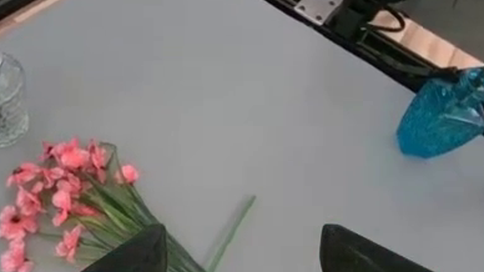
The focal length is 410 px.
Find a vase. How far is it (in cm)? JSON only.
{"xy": [443, 121], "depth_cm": 49.6}
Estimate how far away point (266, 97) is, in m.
0.539
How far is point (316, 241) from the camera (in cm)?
44.7
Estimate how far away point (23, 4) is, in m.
0.533
